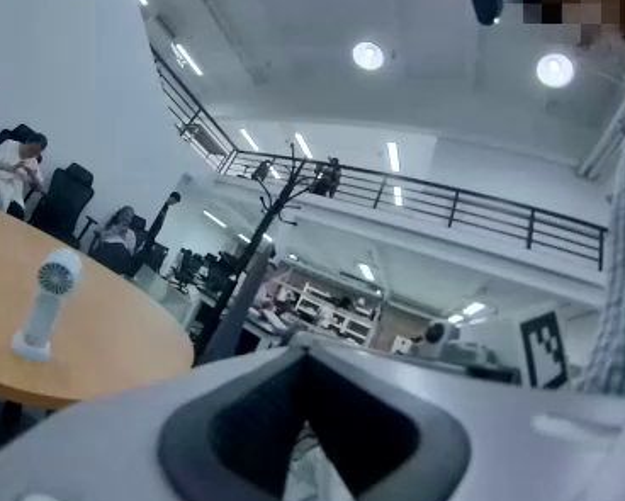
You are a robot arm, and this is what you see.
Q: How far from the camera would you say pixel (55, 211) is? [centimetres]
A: 169.0 centimetres.
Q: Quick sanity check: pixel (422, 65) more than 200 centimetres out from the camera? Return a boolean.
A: True
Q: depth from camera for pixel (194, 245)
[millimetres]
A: 5344 millimetres.
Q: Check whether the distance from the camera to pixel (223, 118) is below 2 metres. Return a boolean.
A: False
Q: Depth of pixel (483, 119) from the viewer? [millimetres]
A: 3461 millimetres.
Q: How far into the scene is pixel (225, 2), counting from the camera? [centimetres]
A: 344.5 centimetres.
